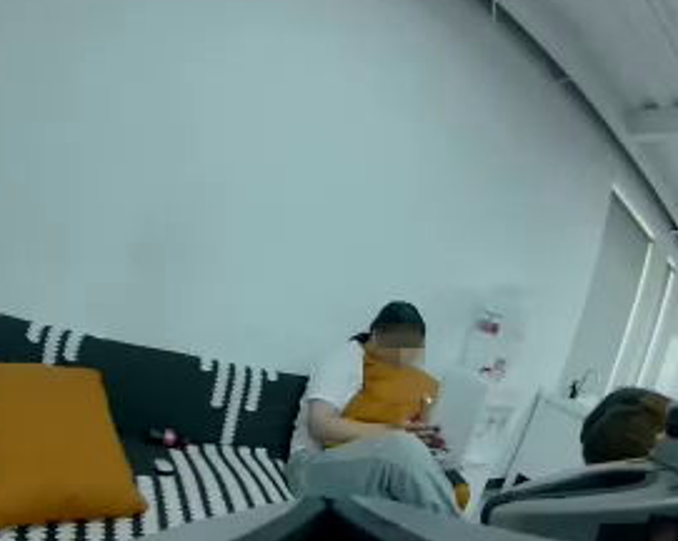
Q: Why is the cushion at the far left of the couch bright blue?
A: The cushion at the far left isn't blue; it is a mustard orange colour.
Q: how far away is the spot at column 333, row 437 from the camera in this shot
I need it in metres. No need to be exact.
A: 1.1 meters
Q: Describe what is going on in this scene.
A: Someone in a white top and light trousers sits on a black and white patterned couch, holding a mustard-coloured cushion against their chest. Another cushion lies at the left end of the couch, and a pale wall rises behind it. At the right, the top of another person's head shows above a grey chair, near some windows.
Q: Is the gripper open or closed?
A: The gripper looks closed, with its two dark fingers meeting at the bottom of the view.
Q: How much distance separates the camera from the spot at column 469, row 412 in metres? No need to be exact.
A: 1.7 meters
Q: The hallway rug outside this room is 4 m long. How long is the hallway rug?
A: 4 m long
